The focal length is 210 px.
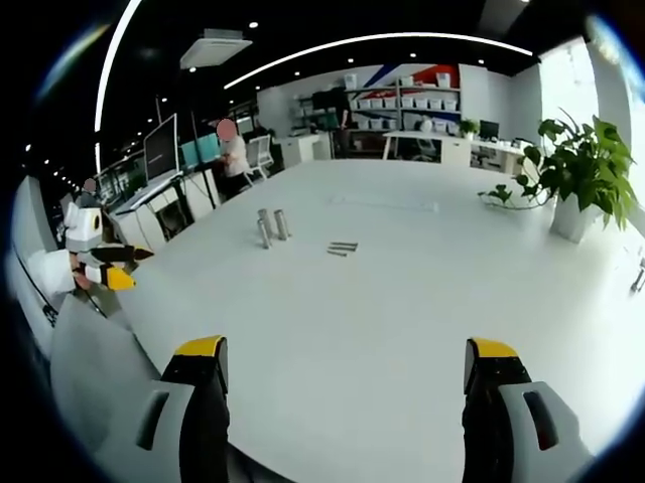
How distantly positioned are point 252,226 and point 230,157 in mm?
2138

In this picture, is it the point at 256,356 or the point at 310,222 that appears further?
the point at 310,222

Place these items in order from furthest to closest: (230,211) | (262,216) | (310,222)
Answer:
(230,211) > (310,222) > (262,216)

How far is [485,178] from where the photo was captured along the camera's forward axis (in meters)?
0.723

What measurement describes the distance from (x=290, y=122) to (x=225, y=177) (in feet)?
13.156

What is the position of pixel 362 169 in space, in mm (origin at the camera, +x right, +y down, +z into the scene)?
(113, -336, 888)

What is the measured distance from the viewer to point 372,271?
33.7cm

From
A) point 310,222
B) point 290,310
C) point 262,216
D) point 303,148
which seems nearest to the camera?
point 290,310

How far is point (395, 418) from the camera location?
0.488ft

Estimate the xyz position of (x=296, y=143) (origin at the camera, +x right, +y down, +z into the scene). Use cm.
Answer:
(-68.7, -178.6, 335.5)

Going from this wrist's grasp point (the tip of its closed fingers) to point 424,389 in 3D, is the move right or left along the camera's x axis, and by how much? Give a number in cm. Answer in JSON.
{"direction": "right", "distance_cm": 8.6}

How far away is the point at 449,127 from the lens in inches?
160.69

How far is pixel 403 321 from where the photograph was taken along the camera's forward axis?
24.8cm

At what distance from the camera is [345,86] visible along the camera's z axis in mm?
4507

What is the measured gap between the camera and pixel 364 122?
194.41 inches

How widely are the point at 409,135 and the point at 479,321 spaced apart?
3266 mm

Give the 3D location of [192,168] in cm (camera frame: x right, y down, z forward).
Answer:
(-142.9, -77.6, 167.3)

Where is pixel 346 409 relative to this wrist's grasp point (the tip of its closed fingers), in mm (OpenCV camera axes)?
(5, 98, 39)

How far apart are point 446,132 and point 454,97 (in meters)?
0.998

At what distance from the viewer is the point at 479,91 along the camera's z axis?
10.561 feet

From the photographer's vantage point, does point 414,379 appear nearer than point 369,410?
No

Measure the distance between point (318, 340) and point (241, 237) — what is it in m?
0.344

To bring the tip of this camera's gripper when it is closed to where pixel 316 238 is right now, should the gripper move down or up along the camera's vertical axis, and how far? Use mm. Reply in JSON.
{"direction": "up", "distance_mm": 77}

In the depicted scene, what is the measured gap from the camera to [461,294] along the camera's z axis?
267mm

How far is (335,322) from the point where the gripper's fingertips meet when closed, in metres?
0.140

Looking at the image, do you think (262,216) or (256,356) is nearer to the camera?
(256,356)

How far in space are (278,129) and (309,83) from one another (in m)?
1.674
